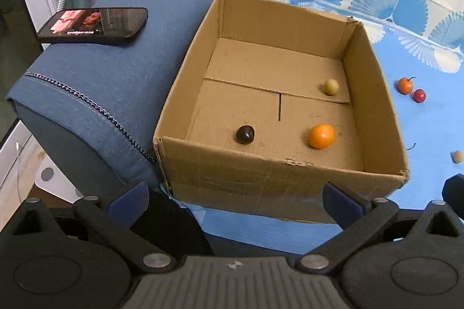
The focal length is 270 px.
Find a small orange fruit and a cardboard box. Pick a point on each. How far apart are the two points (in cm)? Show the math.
Small orange fruit: at (322, 136), depth ≈ 36.8 cm
Cardboard box: at (258, 62), depth ≈ 49.5 cm
Offset in the image plane ≈ 15.2 cm
Depth offset = 49.5 - 36.8 = 12.7 cm
Straight-line distance = √(offset in the image plane² + depth offset²) = √(15.2² + 12.7²) = 19.8 cm
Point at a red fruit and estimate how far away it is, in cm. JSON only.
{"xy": [418, 95], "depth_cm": 49.6}
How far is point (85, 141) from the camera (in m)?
0.238
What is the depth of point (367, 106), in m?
0.386
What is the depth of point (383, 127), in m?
0.325
